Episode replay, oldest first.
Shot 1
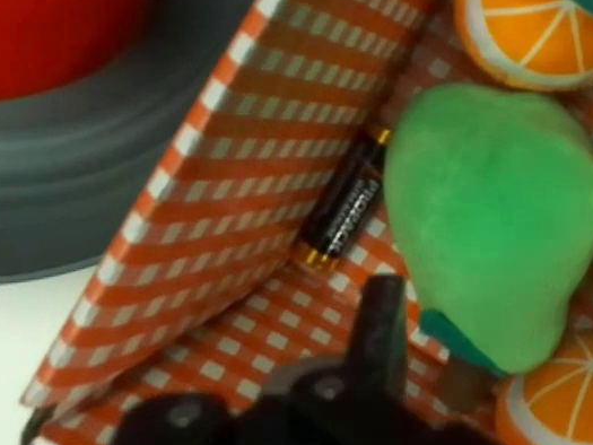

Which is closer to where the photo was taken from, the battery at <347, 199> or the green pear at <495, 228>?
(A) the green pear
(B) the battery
A
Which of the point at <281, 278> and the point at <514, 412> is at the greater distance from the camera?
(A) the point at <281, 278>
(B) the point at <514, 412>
A
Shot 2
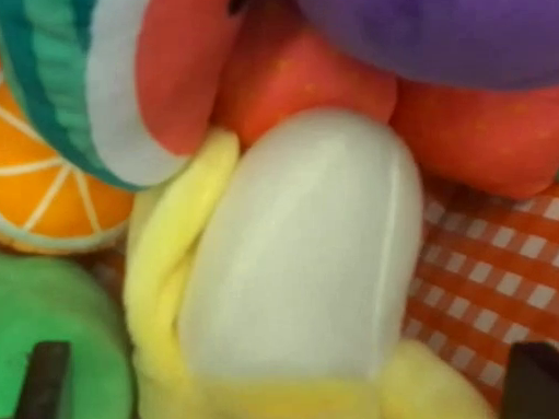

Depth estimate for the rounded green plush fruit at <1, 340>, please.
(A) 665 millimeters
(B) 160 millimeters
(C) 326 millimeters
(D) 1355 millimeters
B
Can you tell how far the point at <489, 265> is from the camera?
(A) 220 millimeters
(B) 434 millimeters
A
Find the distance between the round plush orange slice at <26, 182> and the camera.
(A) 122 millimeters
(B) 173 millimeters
B
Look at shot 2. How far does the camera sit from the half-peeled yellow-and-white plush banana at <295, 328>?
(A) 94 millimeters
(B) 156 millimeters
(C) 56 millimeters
B
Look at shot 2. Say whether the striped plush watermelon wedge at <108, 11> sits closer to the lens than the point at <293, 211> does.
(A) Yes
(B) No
A
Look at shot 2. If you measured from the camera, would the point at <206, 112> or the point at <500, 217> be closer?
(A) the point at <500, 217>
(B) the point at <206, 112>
B
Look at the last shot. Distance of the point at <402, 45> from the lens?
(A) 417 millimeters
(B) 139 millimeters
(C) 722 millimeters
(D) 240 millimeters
B
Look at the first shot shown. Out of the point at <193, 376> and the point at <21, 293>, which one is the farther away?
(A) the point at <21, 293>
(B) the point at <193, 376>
A
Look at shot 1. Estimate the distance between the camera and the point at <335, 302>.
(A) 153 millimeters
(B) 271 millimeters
B
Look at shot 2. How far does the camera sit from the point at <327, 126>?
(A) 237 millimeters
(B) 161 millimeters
B
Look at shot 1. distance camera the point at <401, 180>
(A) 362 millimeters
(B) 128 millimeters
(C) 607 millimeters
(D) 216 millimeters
D
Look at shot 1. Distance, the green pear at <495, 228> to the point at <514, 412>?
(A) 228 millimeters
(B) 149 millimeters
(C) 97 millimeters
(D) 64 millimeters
D
